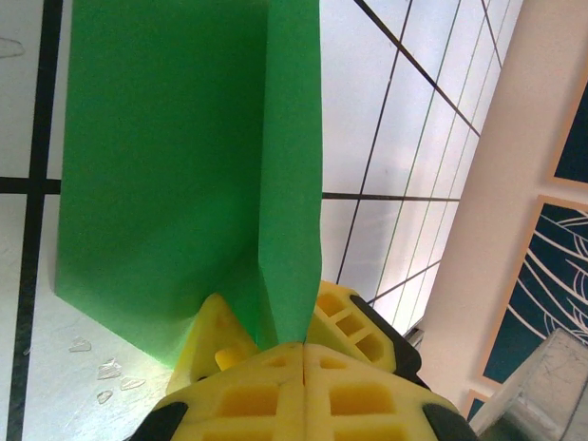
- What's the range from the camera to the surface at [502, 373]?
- Close to 24.7 inches.
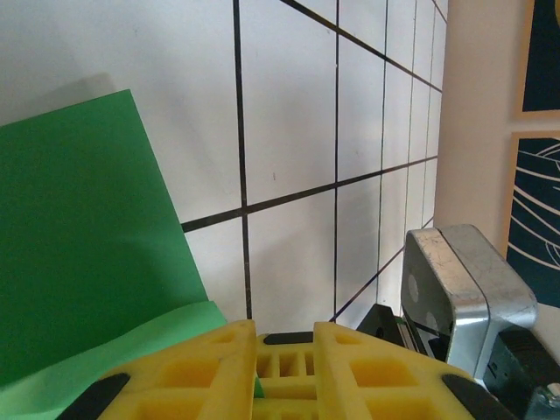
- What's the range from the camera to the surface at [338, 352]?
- Close to 2.8 inches.
